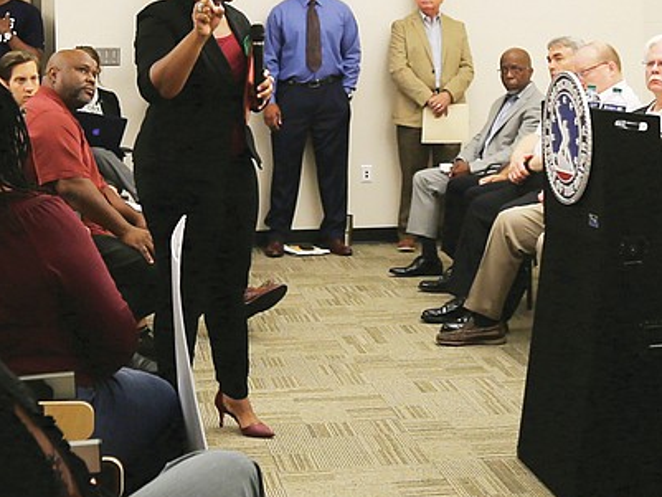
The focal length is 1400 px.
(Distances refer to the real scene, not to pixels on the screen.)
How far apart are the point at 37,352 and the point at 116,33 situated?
5.93 meters

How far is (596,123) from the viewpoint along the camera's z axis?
364cm

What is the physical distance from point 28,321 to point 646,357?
5.75ft

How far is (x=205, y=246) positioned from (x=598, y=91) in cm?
241

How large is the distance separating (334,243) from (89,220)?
3623 mm

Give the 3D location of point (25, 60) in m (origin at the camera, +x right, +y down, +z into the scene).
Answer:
(-1.18, -0.73, 5.45)

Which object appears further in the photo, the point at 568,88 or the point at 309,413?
the point at 309,413

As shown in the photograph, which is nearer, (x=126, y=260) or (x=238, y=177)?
(x=238, y=177)

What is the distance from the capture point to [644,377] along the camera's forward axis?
3.74 m

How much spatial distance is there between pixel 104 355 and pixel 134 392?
15cm

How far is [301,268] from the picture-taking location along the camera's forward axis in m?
7.89

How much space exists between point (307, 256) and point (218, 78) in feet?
14.2

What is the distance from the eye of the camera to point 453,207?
23.6 feet

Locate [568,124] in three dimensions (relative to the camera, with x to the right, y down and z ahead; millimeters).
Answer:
(648, -338, 3807)

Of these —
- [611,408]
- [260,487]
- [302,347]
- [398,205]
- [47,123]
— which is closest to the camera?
[260,487]

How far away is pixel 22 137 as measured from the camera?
266 cm

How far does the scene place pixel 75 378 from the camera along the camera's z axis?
2.68m

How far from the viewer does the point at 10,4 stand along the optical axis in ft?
28.5

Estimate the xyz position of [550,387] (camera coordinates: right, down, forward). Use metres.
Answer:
(0.62, 0.39, 3.98)

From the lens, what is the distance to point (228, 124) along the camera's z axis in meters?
4.08

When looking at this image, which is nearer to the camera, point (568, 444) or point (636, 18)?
point (568, 444)

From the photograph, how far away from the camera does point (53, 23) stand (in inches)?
347

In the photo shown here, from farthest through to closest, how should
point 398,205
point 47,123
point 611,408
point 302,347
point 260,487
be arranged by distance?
point 398,205 > point 302,347 > point 47,123 > point 611,408 > point 260,487
